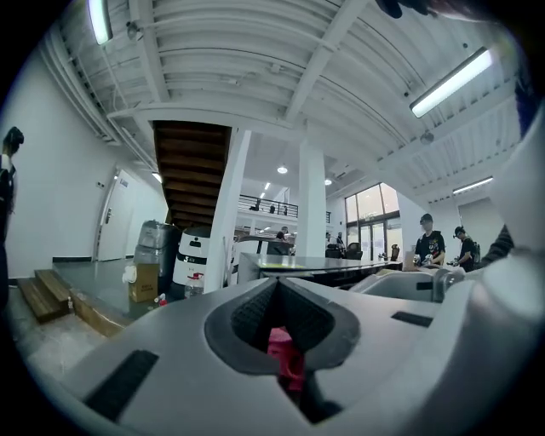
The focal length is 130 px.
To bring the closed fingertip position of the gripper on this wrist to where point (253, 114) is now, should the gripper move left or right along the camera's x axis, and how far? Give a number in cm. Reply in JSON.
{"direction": "left", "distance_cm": 27.9}

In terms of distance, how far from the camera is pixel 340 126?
155.7cm

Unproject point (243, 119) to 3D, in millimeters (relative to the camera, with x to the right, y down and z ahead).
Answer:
(-408, -1194, 1383)

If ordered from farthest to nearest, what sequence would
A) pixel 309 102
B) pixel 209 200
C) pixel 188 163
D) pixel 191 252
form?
pixel 209 200
pixel 188 163
pixel 191 252
pixel 309 102

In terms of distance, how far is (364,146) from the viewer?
1.81 meters

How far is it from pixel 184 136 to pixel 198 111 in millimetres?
667

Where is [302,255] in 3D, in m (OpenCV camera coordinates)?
(0.269, 0.405, 1.222)

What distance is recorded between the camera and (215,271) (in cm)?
111.6

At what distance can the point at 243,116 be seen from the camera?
1332 millimetres

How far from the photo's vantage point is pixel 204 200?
8.135 ft

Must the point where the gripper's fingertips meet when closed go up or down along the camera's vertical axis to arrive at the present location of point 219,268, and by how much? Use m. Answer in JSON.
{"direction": "down", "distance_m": 0.520}

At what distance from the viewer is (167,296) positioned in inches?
50.58

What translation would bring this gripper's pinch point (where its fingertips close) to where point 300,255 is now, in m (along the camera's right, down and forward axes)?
(0.246, 0.368, 1.165)

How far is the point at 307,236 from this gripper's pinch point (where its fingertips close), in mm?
1139

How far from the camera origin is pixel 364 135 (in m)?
1.59

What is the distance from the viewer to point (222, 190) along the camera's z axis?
129.5 cm

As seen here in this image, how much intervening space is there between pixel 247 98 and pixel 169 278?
288.8 centimetres

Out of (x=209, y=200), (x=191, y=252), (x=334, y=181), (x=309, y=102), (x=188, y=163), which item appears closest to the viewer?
(x=309, y=102)

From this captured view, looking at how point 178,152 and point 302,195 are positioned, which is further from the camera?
point 178,152

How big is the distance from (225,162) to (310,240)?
184.6 centimetres

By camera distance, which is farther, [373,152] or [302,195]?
[373,152]

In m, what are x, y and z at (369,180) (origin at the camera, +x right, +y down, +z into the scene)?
(4.837, -1.717, 5.683)

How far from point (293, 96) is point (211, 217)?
276.6 centimetres

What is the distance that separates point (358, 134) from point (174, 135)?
115.34 inches

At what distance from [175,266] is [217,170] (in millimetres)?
1723

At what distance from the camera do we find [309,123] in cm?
158.4

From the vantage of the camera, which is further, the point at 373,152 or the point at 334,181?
the point at 334,181
